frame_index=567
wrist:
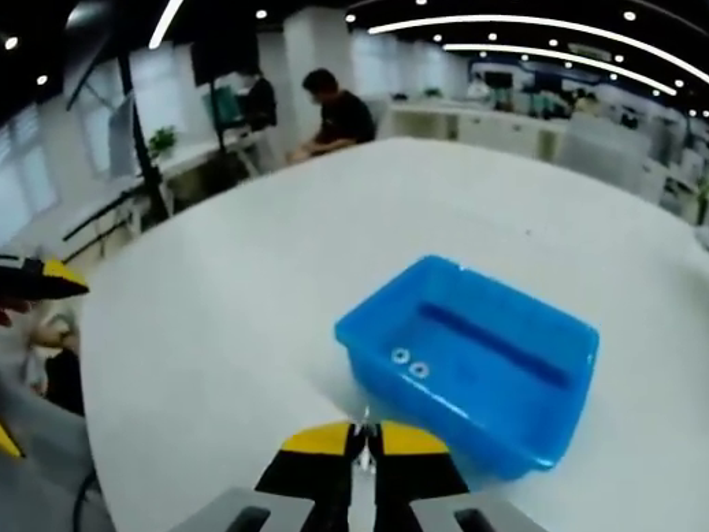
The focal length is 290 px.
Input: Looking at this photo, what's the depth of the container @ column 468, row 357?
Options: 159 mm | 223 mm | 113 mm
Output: 223 mm
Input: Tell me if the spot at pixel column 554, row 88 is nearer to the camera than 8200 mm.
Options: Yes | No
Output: Yes
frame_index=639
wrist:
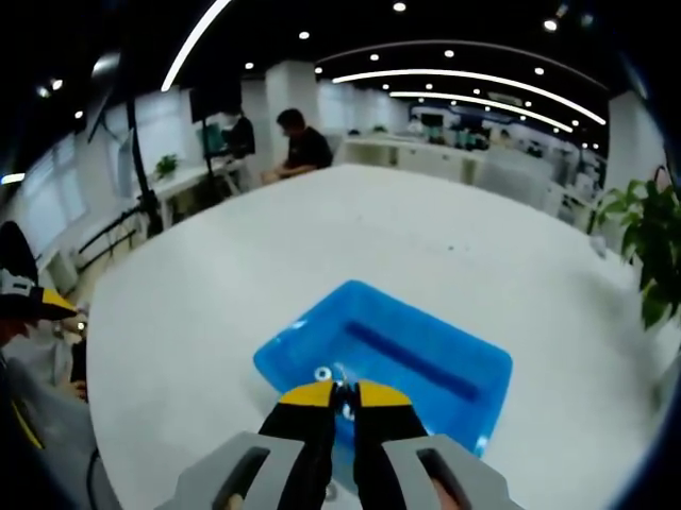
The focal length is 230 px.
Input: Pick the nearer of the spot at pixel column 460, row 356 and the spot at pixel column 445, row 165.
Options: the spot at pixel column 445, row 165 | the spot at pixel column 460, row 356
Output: the spot at pixel column 460, row 356
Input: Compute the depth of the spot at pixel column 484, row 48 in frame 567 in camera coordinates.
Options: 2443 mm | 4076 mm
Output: 4076 mm
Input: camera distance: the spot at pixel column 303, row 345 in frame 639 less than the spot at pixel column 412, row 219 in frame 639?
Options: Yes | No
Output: Yes
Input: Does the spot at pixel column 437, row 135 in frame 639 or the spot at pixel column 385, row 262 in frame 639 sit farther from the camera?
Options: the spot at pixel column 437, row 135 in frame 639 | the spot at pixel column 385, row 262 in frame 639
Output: the spot at pixel column 437, row 135 in frame 639
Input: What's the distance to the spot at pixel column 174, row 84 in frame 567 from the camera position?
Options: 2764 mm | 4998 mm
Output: 2764 mm
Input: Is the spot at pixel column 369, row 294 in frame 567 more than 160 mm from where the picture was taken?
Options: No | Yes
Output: Yes
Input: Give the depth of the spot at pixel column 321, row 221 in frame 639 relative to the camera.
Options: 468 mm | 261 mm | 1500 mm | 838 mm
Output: 468 mm
